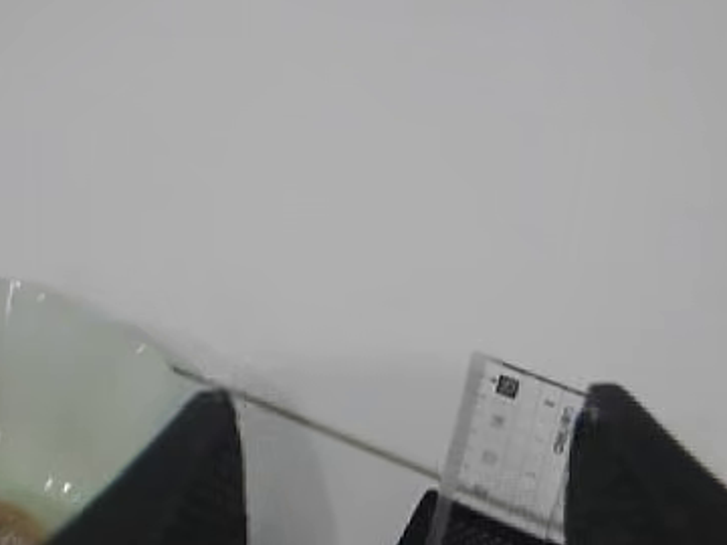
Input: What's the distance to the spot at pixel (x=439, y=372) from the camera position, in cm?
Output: 42 cm
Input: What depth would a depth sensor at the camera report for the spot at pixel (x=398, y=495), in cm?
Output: 37 cm
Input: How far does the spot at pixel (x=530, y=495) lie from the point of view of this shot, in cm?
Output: 24 cm
